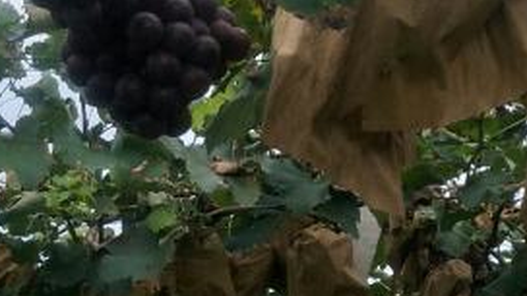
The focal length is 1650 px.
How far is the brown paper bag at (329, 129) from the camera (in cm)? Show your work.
Endpoints: (280, 10), (394, 218)
Actual size ≈ 22.3 cm
Size in the image = √((394 - 280)² + (218 - 10)²) = 237 px
Distance = focal length × actual size / size in the image = 1650 × 22.3 / 237 = 155.3 cm
